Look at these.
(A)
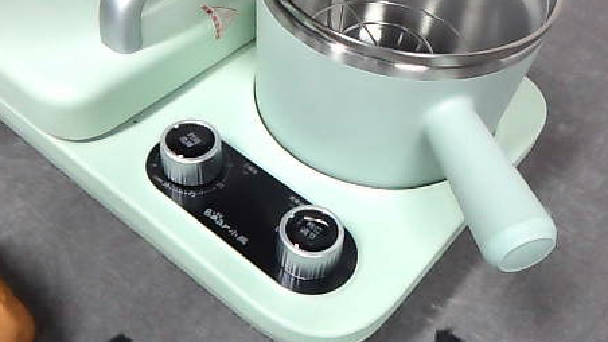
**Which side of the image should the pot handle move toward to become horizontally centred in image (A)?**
left

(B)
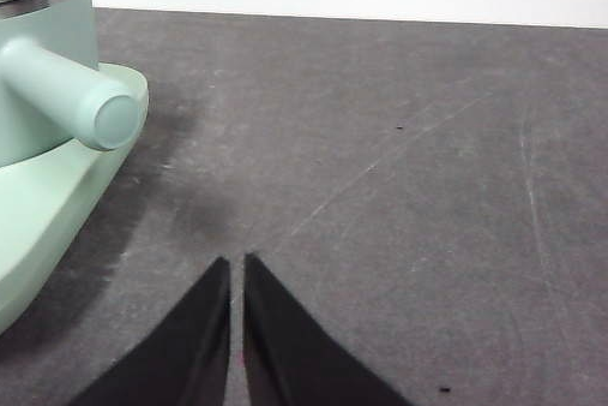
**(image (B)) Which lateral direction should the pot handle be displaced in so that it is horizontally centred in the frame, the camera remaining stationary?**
right

